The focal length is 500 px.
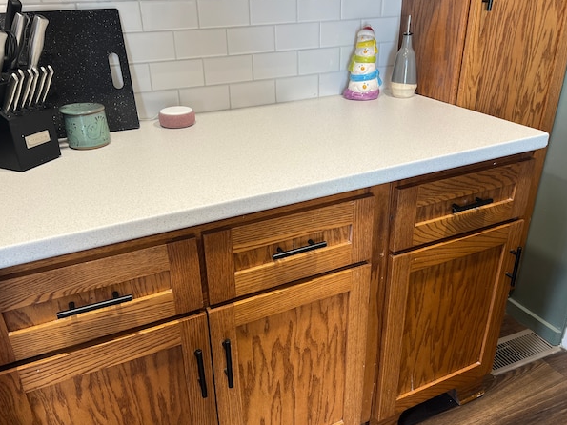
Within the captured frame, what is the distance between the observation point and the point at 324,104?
160 cm

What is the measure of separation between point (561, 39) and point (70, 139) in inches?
58.4

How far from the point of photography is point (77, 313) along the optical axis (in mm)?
922

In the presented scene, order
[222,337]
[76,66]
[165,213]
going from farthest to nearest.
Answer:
[76,66]
[222,337]
[165,213]

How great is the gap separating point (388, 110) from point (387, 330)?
0.65m

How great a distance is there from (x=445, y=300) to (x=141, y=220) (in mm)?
889

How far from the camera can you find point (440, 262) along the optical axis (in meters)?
1.29

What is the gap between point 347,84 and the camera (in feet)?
5.56

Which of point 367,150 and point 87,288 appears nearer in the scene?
point 87,288

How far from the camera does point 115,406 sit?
3.45 feet

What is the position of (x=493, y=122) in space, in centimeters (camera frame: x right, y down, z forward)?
(57, -25, 136)

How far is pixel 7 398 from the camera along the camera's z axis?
93cm

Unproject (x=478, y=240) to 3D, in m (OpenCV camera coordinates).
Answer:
(0.52, 0.07, 1.32)

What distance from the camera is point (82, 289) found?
902 mm

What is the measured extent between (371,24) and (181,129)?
2.42ft

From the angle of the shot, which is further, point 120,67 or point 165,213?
point 120,67

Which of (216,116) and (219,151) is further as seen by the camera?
(216,116)

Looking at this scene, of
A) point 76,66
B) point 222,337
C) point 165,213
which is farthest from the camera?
point 76,66

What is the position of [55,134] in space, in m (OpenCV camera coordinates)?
(-0.53, -0.18, 1.16)

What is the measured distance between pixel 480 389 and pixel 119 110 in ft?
4.81

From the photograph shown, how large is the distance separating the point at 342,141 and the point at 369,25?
1.96 ft

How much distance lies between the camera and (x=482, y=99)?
1550 mm

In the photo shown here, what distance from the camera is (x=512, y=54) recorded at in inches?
59.7
